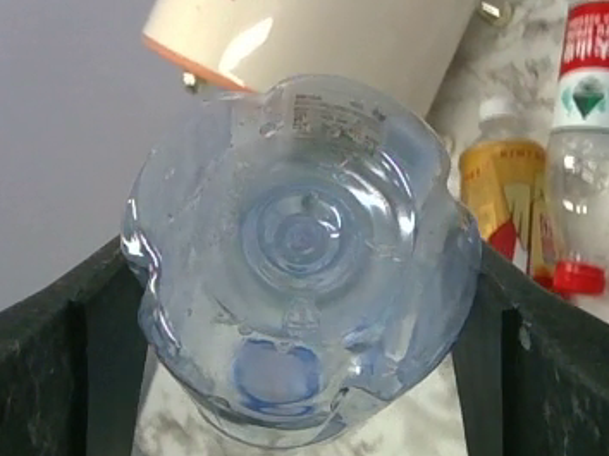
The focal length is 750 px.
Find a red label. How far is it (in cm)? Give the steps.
Pixel: (597, 24)
Opposite edges: (592, 66), (601, 0)
Span in the image = sqrt((601 - 592)^2 + (66 - 0)^2) = 67 px
Physical span: about 4.6 cm
Depth = focal length * physical span / span in the image = 750 * 4.6 / 67 = 51.5 cm
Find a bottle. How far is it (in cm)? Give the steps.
Pixel: (298, 236)
Opposite edges: (236, 93), (364, 420)
Span in the image = sqrt((364 - 236)^2 + (420 - 93)^2) = 351 px
Physical span: about 5.8 cm
Depth = focal length * physical span / span in the image = 750 * 5.8 / 351 = 12.4 cm
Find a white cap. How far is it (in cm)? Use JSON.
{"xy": [496, 105], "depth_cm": 56.5}
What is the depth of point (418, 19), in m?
0.56
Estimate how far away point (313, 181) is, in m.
0.12
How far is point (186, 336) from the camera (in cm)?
11.7
